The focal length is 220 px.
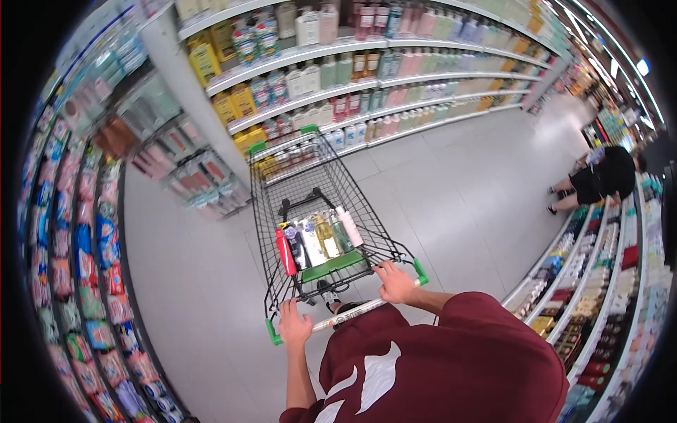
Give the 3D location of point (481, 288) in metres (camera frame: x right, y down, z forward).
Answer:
(1.281, 0.694, 1.721)

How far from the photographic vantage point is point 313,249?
976 mm

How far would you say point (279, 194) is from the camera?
1177mm

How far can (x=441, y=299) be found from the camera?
1.458ft

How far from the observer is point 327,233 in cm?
101.0

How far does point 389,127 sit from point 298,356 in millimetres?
1654

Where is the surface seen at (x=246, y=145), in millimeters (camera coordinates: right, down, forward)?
(-603, -417, 1124)

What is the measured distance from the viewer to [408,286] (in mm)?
589

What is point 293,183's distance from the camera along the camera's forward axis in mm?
1199

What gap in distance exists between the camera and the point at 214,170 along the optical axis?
98.6 centimetres

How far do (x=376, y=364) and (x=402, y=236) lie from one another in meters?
1.593

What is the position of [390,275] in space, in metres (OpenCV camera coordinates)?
(0.125, 0.177, 0.619)

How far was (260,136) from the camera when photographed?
3.789 feet

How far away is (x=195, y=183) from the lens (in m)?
0.998

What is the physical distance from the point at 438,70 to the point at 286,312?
166.2 centimetres

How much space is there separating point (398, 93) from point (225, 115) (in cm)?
114.5

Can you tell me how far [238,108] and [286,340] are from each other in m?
1.021

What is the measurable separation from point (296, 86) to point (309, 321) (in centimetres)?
103.0
